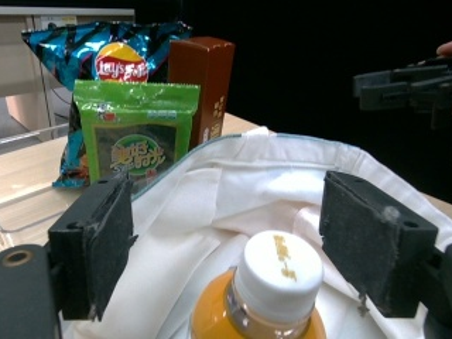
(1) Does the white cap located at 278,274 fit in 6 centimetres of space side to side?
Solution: yes
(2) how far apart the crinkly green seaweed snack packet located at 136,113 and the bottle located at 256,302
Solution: Looks like 223 millimetres.
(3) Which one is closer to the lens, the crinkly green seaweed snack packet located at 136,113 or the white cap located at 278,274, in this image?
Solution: The white cap is in front.
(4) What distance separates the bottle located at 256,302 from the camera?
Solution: Close to 111 millimetres.
